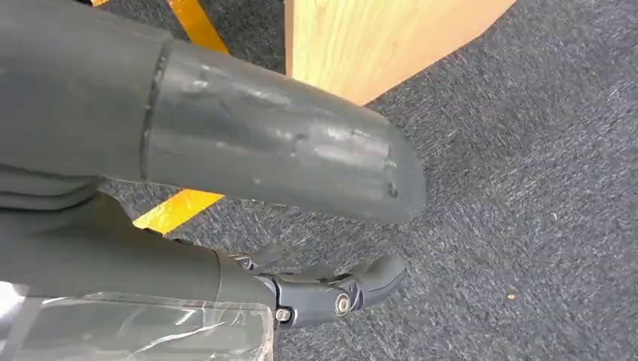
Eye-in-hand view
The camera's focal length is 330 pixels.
The z-distance from the camera to the surface at (526, 262) is 29in.
The z-distance from the camera to the surface at (483, 58) is 30in.
The z-distance from the camera to the surface at (496, 37) is 31in.
The z-distance from the camera to the surface at (521, 153) is 30in.
